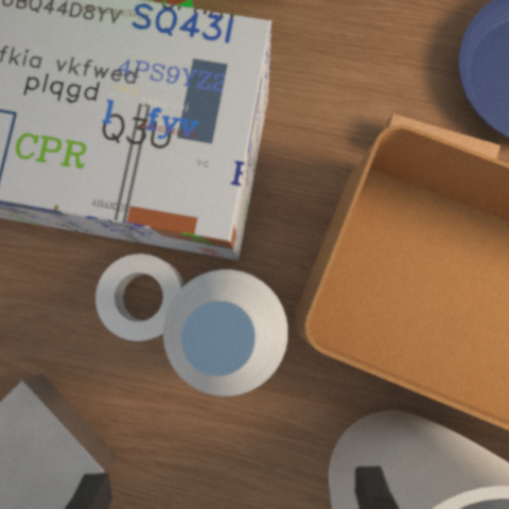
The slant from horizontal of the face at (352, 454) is 87 deg.
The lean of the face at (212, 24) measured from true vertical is 90 deg.
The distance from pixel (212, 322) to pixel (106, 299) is 0.13 m.
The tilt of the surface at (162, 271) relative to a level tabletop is 1 deg.
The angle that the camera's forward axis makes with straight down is 6 deg.
